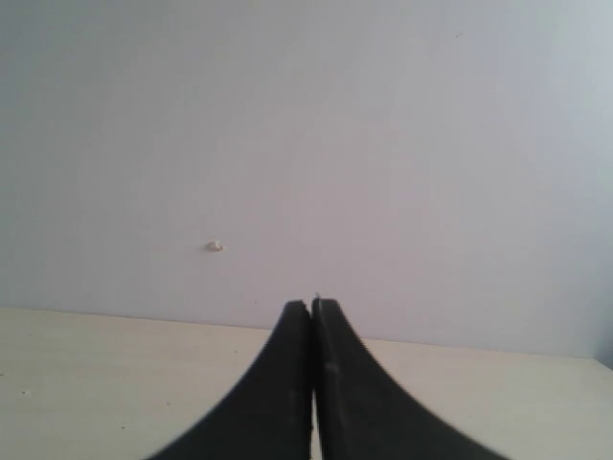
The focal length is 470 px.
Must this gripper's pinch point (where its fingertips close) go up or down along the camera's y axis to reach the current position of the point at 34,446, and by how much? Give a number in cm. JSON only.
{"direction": "down", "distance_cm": 18.1}

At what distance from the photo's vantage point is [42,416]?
1.518 ft

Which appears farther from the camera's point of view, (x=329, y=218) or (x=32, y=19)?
(x=329, y=218)

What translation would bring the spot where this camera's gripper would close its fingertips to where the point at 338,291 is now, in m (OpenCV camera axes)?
(0.054, 0.105, 0.653)

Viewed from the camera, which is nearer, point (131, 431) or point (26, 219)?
point (131, 431)

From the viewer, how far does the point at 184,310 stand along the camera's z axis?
71.0 cm

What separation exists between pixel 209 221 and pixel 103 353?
0.703 ft

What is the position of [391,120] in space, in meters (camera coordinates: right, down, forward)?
(0.129, -0.131, 0.702)

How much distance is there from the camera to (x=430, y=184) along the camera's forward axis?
75.6cm

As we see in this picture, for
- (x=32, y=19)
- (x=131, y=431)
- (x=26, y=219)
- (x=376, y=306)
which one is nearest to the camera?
(x=131, y=431)

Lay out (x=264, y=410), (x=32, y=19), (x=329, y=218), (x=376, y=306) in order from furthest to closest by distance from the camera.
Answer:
(x=376, y=306), (x=329, y=218), (x=32, y=19), (x=264, y=410)

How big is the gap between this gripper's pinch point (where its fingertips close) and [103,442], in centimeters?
42.8

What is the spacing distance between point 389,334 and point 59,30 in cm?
66.7

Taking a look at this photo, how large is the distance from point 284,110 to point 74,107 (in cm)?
26.6

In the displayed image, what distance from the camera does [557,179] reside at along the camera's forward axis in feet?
2.689

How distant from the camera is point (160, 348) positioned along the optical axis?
0.634 m

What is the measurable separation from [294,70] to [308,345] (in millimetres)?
587

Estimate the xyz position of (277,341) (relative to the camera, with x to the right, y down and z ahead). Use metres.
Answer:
(-0.005, 0.026, 0.093)

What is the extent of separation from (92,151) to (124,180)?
0.052 metres

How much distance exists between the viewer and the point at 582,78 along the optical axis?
769mm

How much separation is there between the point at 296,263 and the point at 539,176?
1.447ft

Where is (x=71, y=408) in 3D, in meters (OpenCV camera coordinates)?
(-0.237, 0.203, 0.483)

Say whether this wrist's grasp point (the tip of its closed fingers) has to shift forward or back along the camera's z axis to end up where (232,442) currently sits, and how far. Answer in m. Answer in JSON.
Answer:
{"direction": "back", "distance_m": 0.057}

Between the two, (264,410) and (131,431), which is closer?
(264,410)

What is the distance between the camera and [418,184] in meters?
0.750

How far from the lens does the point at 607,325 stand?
0.976m

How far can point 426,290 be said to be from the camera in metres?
0.820
